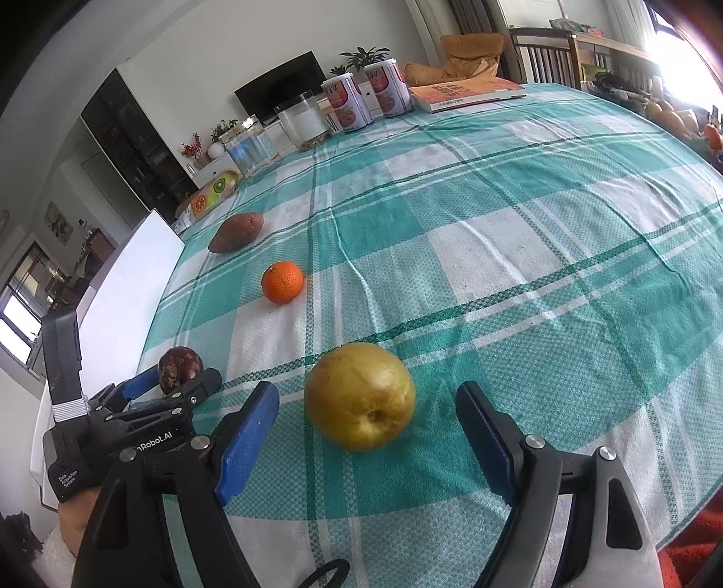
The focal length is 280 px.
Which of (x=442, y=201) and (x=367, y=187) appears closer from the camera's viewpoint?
(x=442, y=201)

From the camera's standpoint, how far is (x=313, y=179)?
1.188 ft

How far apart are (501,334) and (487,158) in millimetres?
211

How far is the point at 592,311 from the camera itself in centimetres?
11.8

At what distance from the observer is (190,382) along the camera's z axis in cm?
16.8

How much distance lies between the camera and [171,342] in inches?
10.10

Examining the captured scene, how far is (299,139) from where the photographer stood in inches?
18.68

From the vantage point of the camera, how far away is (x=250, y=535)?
0.363ft

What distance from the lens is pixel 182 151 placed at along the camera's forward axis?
7.172 ft

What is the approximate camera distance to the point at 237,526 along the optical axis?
0.380 feet

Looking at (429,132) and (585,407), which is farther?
(429,132)

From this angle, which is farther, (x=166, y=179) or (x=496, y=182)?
(x=166, y=179)

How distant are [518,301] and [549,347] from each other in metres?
0.034

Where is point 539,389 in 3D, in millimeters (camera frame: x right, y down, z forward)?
(83, 37, 111)

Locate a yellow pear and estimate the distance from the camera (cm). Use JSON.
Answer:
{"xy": [359, 403], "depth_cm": 10.0}

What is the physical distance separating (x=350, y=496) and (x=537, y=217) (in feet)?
0.717

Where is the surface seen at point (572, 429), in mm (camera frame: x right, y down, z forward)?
(94, 53, 92)

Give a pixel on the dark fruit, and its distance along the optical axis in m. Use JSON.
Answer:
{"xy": [180, 367], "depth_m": 0.189}

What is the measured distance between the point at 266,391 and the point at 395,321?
8.7 centimetres
